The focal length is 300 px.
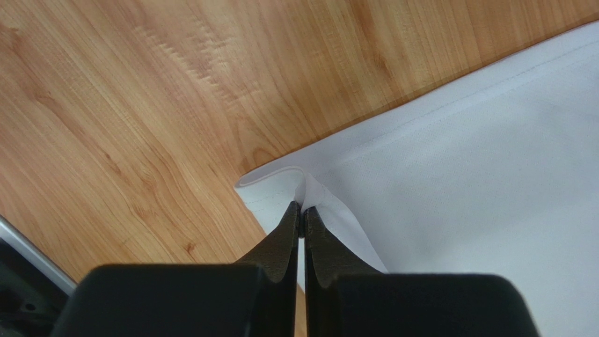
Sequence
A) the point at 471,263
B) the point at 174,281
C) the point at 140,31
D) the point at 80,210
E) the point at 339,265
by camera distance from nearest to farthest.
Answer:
the point at 174,281 → the point at 339,265 → the point at 140,31 → the point at 80,210 → the point at 471,263

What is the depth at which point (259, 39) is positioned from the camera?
0.518 ft

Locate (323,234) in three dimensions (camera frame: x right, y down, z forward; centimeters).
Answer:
(0.7, 2.1, 10.2)

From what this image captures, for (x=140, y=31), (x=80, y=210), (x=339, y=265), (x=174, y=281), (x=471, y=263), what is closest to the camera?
(x=174, y=281)

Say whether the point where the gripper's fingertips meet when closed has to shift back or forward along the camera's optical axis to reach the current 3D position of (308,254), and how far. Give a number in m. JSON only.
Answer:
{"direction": "back", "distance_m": 0.064}

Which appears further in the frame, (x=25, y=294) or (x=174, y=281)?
(x=25, y=294)

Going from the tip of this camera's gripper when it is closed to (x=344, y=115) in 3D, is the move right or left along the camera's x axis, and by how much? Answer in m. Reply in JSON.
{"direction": "right", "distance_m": 0.024}

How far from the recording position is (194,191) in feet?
0.625

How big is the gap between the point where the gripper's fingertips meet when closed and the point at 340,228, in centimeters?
5.8

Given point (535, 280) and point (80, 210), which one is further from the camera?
point (535, 280)

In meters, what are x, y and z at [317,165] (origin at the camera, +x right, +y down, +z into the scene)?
(0.009, -0.003, 0.185)

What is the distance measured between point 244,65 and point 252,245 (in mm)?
117

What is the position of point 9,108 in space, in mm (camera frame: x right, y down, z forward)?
(-163, -35, 167)

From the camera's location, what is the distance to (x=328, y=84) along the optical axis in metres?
0.168

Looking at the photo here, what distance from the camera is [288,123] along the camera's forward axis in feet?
0.576

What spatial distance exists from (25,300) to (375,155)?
0.837ft

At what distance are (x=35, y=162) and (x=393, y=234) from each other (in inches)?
9.01

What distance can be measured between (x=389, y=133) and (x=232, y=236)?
0.121 metres

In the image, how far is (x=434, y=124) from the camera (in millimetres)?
178

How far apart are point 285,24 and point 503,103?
0.434ft

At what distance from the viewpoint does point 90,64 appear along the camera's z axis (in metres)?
0.159

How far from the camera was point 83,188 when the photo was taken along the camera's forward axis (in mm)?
187

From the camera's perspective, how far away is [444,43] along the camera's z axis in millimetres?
162

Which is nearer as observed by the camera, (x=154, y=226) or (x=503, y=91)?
(x=503, y=91)

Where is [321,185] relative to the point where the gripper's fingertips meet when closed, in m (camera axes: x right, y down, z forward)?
(0.012, -0.010, 0.040)

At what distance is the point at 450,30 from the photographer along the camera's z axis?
6.26 inches

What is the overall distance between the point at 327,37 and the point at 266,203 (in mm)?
103
